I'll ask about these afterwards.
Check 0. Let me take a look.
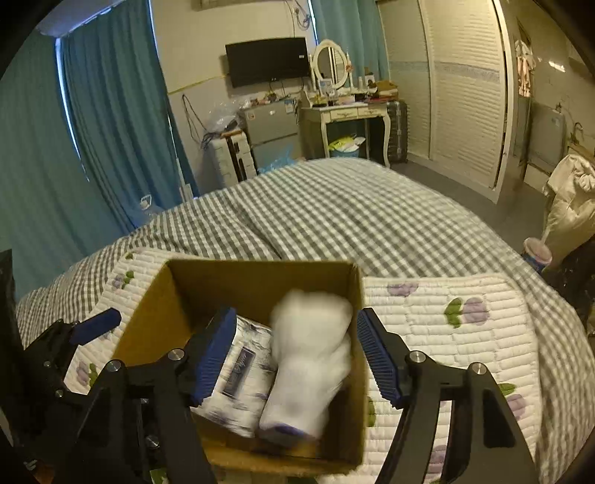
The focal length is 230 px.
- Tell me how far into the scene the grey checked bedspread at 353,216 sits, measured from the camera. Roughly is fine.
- 41 centimetres
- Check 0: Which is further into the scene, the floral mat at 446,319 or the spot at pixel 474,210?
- the spot at pixel 474,210
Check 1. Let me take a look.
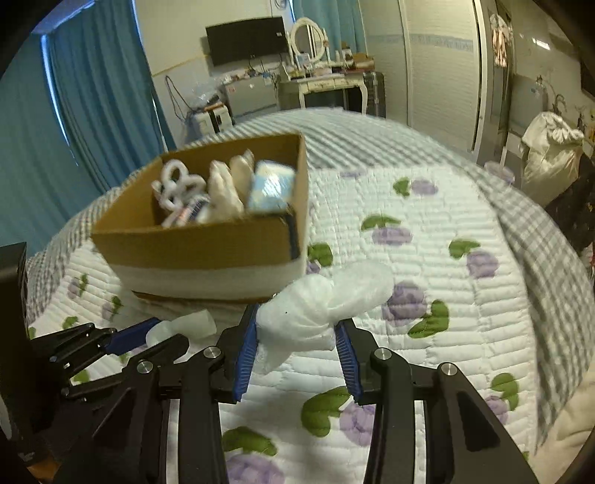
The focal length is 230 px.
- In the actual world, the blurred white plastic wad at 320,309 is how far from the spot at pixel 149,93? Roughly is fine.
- 234 centimetres
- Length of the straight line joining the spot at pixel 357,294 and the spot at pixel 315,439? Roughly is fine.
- 12 centimetres
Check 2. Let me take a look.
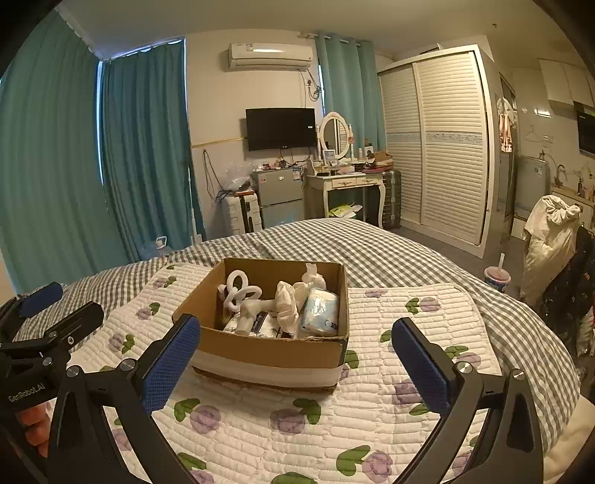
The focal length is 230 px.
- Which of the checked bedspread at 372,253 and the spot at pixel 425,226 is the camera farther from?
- the spot at pixel 425,226
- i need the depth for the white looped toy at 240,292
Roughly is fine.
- 36 centimetres
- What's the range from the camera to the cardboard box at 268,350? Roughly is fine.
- 23 centimetres
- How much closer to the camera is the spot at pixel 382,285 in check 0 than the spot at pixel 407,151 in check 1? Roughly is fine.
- 6 centimetres
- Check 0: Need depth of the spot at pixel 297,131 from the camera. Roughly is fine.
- 172 centimetres
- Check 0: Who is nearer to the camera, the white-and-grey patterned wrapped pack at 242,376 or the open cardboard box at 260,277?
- the white-and-grey patterned wrapped pack
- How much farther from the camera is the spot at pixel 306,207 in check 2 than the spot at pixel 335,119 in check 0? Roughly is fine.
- 59 centimetres
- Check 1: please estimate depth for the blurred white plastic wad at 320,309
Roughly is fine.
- 9 centimetres
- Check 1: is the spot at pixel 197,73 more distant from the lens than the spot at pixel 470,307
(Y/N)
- Y
